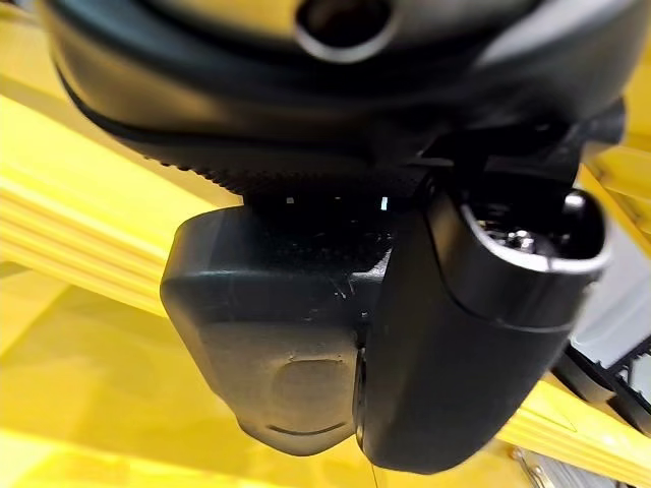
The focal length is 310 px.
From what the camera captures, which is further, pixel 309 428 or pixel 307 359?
pixel 309 428

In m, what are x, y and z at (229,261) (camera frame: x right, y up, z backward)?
(-0.034, -0.002, -0.093)

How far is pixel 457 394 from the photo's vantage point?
3.15 inches

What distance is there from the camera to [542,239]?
0.066 metres

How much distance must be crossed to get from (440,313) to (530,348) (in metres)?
0.021

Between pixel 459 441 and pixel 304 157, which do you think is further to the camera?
pixel 459 441

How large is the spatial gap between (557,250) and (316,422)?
0.400 feet

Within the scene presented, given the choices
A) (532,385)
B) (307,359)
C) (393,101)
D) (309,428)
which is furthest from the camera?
(309,428)

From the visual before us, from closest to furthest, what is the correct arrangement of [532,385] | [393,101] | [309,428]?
[393,101] < [532,385] < [309,428]

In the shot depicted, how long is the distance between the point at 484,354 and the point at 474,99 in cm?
5.4

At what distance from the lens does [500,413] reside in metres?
0.081

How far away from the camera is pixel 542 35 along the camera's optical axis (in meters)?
0.047

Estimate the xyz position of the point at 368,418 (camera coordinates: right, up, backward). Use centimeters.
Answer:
(1.0, -5.5, -10.3)

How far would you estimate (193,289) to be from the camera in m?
0.095

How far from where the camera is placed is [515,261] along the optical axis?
0.193 feet

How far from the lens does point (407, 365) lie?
0.272 feet

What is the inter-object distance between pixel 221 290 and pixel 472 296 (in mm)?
71

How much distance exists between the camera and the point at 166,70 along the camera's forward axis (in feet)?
0.162

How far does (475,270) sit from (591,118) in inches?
1.50

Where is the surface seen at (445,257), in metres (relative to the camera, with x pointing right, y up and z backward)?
(0.023, -0.001, -0.066)

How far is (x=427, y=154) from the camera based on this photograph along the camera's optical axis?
65 millimetres

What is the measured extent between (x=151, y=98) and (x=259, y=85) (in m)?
0.020
